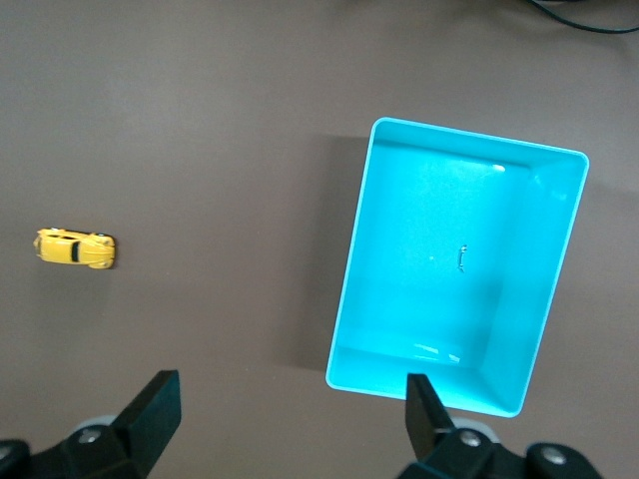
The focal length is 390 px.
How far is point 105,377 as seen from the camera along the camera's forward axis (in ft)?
1.90

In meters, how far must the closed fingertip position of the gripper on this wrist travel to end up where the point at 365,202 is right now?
0.39

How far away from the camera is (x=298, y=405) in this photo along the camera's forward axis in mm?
578

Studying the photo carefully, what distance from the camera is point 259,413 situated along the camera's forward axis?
58.1cm

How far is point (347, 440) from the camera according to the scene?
23.03 inches

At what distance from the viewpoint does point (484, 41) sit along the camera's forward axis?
499 millimetres

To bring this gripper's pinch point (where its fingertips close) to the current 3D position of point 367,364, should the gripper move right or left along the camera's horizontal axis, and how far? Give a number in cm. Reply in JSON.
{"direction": "right", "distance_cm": 7.4}

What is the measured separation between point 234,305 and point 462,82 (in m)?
0.44

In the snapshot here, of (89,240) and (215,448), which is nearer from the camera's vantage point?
(89,240)

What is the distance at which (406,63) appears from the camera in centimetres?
50.5

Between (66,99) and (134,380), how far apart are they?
41.3 centimetres

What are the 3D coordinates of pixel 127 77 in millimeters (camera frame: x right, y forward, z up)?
(-261, 514, 220)

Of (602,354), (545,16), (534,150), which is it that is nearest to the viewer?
(534,150)

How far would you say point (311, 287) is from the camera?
55.1cm

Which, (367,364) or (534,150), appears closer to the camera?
(534,150)

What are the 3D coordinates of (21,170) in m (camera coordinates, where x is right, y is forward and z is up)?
(-0.421, 0.536, 0.099)

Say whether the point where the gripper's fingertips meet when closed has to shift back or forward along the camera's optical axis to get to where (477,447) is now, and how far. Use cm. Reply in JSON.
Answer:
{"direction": "back", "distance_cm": 6.4}

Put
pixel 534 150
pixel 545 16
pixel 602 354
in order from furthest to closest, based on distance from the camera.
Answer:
1. pixel 602 354
2. pixel 545 16
3. pixel 534 150

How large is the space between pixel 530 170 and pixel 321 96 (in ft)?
0.98

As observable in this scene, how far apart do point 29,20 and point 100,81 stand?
11.6 cm

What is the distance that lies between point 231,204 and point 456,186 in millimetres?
311

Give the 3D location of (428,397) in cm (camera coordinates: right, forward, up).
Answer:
(3.5, 12.7, -5.2)

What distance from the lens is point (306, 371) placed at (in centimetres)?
57.0

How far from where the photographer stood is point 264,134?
52.2cm

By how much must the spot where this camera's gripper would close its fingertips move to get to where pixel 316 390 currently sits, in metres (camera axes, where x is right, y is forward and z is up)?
(0.002, 0.410, -0.163)

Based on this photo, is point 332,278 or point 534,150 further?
point 332,278

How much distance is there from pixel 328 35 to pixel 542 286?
16.39 inches
